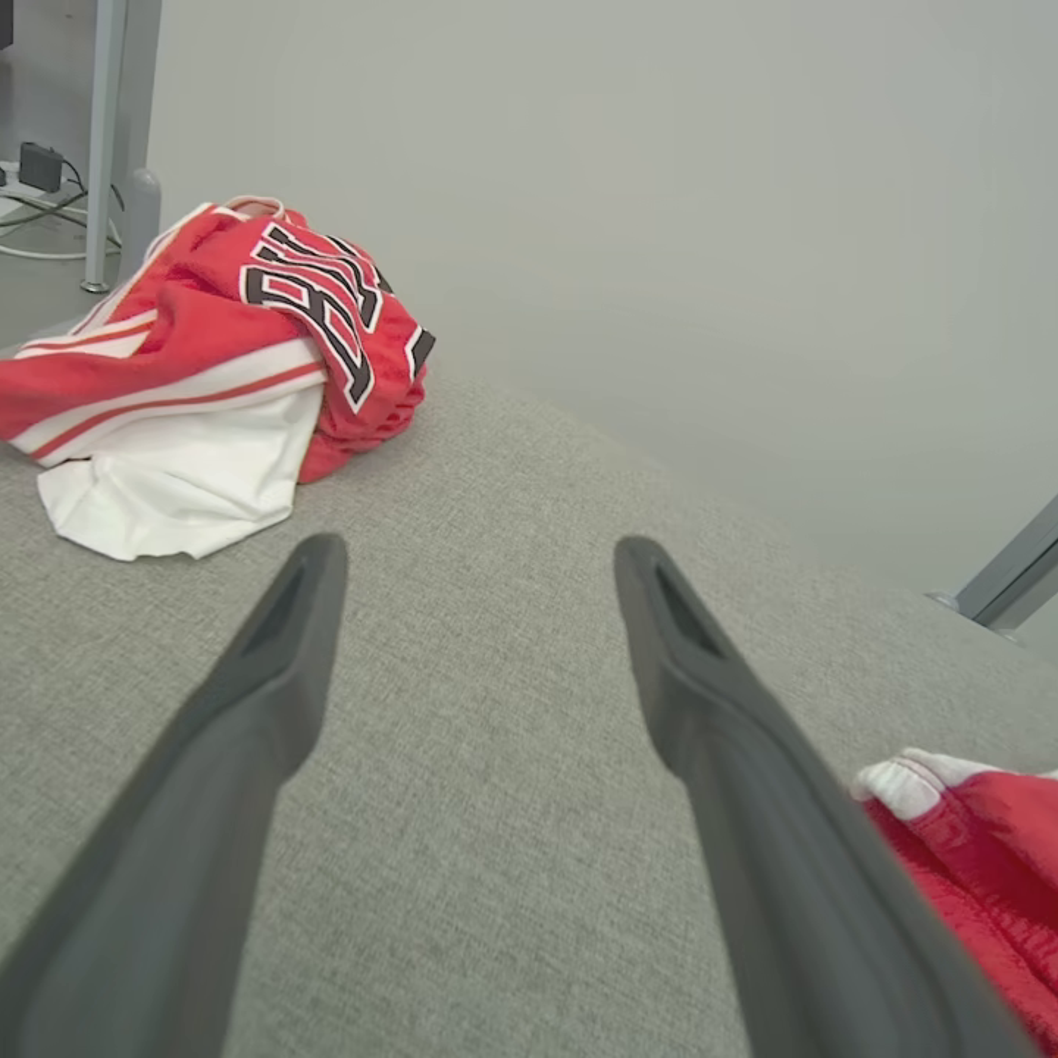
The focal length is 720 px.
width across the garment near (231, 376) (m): 0.16
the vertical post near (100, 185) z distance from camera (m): 0.97
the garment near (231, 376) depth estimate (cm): 25
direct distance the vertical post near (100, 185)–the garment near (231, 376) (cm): 94
